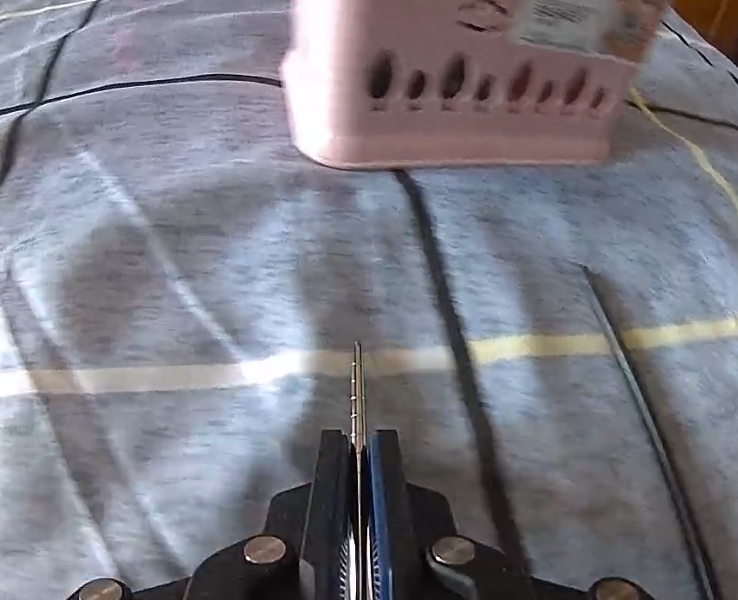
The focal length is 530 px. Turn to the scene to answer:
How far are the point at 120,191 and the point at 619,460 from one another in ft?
0.607

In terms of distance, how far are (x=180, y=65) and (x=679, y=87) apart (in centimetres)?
31.7

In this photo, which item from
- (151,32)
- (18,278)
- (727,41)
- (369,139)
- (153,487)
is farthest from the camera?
(727,41)

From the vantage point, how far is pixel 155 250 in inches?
6.20

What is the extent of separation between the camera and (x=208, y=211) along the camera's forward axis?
0.559 ft

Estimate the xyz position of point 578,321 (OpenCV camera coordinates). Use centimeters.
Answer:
(6.8, 0.7, 16.4)

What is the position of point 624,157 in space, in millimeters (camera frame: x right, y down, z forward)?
(124, -69, 229)

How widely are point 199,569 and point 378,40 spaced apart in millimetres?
162

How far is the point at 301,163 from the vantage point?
0.635 ft

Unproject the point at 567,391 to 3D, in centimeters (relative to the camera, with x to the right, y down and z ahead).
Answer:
(5.8, 2.7, 14.6)

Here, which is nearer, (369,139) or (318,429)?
(318,429)

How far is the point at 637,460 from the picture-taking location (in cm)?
13.4

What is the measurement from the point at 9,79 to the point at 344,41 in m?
0.195

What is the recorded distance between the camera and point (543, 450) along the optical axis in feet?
0.440

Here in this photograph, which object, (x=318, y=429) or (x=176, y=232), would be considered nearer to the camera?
(x=318, y=429)

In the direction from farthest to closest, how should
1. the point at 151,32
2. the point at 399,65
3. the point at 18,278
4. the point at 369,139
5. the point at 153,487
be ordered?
1. the point at 151,32
2. the point at 369,139
3. the point at 399,65
4. the point at 18,278
5. the point at 153,487

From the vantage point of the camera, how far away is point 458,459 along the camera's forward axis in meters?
0.131

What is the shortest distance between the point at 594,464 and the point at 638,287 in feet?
0.248

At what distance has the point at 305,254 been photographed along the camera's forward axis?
0.536 ft

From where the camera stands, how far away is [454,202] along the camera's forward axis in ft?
0.616

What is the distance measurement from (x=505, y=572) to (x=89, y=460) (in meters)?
0.101

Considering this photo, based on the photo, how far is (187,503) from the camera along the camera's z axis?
4.48 inches
